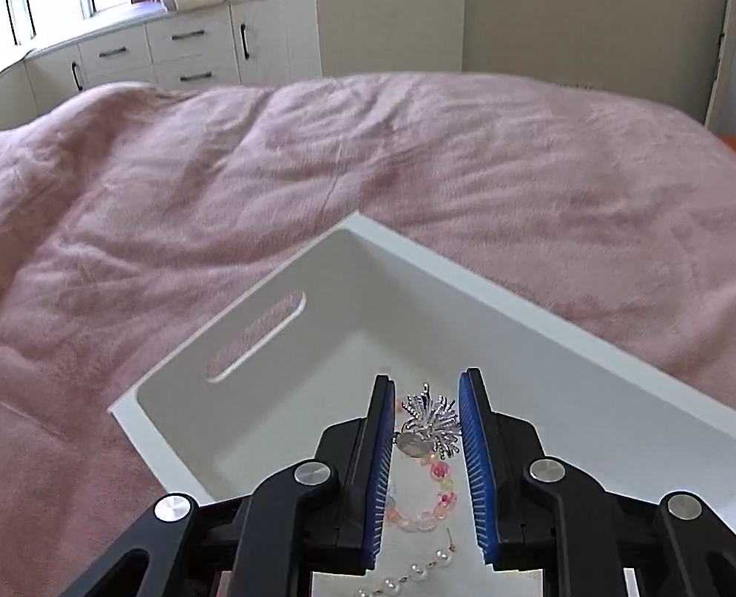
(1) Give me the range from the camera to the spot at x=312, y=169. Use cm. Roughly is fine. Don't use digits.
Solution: Forty-eight centimetres
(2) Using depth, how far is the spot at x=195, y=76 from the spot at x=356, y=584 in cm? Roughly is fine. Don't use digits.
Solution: One hundred sixty-nine centimetres
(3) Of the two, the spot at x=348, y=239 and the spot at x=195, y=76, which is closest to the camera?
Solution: The spot at x=348, y=239
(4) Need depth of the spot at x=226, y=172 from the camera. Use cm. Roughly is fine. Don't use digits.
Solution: Fifty centimetres
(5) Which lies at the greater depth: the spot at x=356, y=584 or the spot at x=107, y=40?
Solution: The spot at x=107, y=40
